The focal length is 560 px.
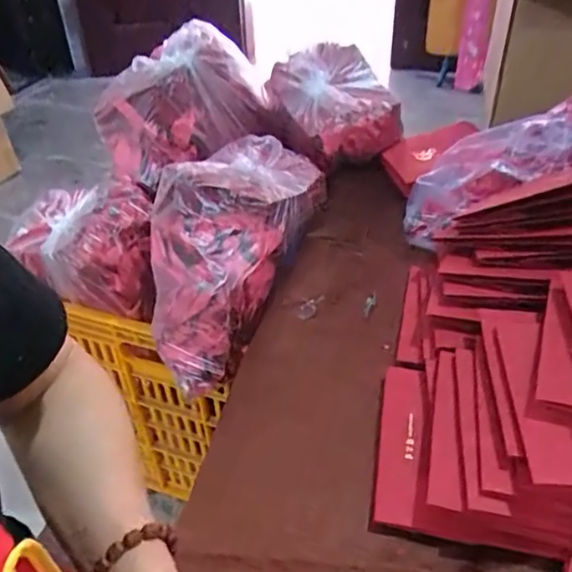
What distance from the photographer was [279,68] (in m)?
0.829

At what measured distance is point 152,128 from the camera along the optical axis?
737 mm

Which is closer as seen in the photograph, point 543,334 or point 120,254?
point 543,334

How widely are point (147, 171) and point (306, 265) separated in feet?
0.964

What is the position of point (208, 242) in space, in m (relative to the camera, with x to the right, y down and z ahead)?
(-0.084, -0.047, 0.606)

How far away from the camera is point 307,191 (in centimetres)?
68.0

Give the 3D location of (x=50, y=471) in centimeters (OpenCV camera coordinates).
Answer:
(-13.9, 10.9, 33.0)

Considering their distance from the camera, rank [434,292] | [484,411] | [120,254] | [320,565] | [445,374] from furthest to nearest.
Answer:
[120,254]
[434,292]
[445,374]
[484,411]
[320,565]

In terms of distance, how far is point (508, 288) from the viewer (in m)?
0.485

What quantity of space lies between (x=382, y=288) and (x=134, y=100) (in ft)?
1.397

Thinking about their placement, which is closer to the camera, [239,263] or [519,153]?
[239,263]

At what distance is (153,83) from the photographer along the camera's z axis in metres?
0.738

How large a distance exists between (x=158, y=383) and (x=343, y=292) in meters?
0.358

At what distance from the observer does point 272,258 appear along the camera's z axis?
0.618m

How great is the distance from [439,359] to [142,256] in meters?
0.422

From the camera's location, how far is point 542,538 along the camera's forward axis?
1.159ft

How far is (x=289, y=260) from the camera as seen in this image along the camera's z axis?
2.070 ft

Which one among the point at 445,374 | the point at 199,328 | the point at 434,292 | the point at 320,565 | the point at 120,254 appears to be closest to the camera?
the point at 320,565

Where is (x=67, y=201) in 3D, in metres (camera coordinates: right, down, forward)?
(-0.307, -0.118, 0.785)

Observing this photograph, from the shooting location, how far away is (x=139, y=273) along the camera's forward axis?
2.395 ft

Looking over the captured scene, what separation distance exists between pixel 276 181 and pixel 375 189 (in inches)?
7.66

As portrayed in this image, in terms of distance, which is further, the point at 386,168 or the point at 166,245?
the point at 386,168

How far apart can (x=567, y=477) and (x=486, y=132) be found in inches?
17.81
